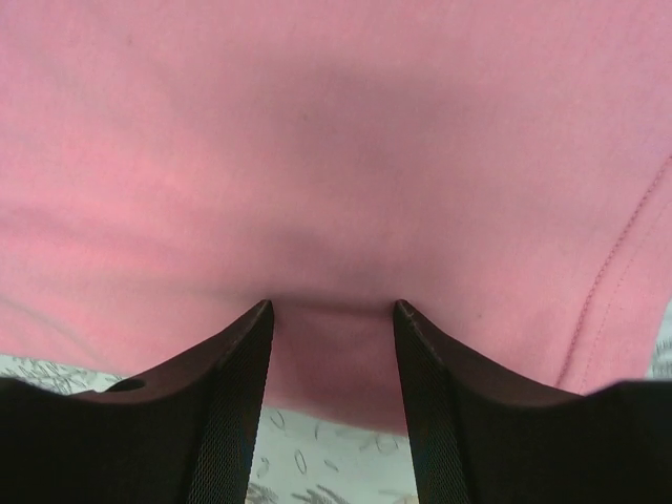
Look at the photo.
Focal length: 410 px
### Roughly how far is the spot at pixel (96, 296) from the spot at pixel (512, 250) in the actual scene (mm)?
Roughly 161 millimetres

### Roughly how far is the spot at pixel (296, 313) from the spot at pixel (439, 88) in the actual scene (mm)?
Roughly 93 millimetres

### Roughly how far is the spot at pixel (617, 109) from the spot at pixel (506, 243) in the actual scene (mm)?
Roughly 51 millimetres

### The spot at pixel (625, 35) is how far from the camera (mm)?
Roughly 118 millimetres

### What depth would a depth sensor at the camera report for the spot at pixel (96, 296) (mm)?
Roughly 165 millimetres

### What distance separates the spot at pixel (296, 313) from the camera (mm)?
Roughly 158 millimetres

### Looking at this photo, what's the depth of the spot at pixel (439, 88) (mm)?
Roughly 129 millimetres

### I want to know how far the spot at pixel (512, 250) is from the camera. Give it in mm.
Roughly 142 millimetres

